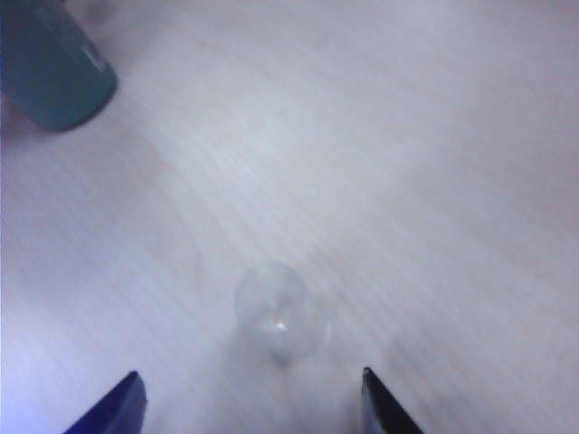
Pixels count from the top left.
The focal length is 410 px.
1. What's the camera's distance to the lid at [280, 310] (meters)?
about 0.134 meters
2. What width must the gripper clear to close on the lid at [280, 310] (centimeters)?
about 2.4 centimeters
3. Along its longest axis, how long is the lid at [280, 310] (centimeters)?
about 3.5 centimeters
